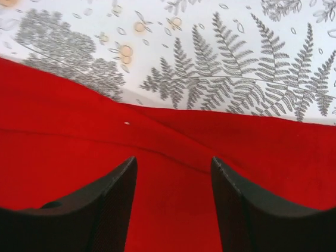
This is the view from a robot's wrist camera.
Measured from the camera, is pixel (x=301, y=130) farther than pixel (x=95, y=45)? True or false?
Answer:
False.
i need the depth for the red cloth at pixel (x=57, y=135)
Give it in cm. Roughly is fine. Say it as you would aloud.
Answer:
Twenty-four centimetres.
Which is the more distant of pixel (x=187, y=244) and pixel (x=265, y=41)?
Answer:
Pixel (x=187, y=244).
